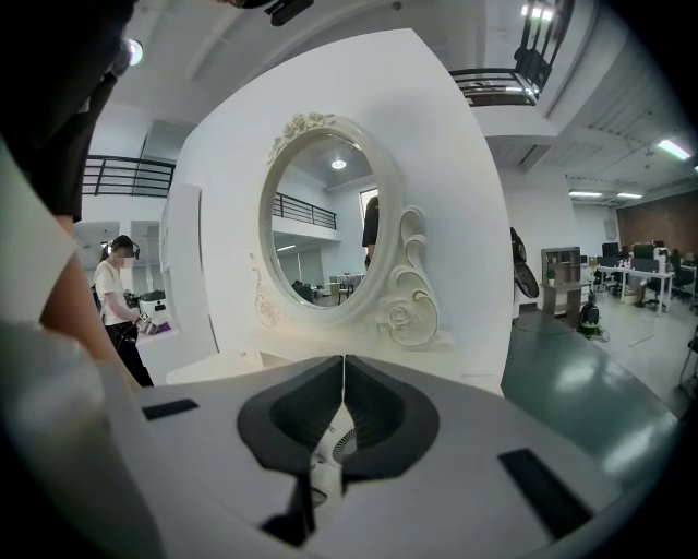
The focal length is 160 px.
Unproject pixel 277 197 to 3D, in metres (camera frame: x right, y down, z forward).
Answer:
(-0.272, -0.303, 0.563)

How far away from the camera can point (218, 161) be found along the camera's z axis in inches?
31.58

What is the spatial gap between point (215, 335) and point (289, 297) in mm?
1106

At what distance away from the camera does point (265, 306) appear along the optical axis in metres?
0.591

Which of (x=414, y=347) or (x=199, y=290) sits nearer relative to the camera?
(x=414, y=347)

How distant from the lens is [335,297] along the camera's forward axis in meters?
0.488

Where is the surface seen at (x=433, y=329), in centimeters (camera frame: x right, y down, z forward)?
(18.4, 11.5, 32.7)

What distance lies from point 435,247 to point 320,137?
0.480 metres

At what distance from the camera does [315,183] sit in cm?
49.6

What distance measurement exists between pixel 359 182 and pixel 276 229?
0.362 m

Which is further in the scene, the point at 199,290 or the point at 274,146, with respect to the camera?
the point at 199,290

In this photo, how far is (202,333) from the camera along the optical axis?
3.301 feet

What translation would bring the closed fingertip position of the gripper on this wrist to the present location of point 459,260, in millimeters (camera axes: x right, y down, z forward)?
(250, -89, 215)

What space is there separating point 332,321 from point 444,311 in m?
0.292

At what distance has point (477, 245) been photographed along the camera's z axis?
30.3 cm

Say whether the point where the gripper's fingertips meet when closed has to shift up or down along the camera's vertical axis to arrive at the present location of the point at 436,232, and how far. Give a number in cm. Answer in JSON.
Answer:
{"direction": "up", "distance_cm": 15.2}

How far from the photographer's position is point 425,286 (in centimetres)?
33.1

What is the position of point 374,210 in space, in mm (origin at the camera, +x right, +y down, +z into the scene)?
(63, -164, 388)

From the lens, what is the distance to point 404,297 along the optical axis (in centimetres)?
35.4

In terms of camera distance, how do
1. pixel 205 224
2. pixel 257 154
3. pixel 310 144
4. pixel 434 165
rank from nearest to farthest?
pixel 434 165 → pixel 310 144 → pixel 257 154 → pixel 205 224

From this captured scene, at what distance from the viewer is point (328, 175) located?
461 millimetres

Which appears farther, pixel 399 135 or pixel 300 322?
pixel 300 322

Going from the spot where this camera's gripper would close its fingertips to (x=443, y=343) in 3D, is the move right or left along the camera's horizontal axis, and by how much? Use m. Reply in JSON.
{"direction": "right", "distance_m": 0.219}

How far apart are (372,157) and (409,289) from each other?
32.1 cm

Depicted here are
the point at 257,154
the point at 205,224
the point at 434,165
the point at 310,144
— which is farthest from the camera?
the point at 205,224

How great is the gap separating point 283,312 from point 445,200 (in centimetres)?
59.1

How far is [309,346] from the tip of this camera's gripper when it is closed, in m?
0.410
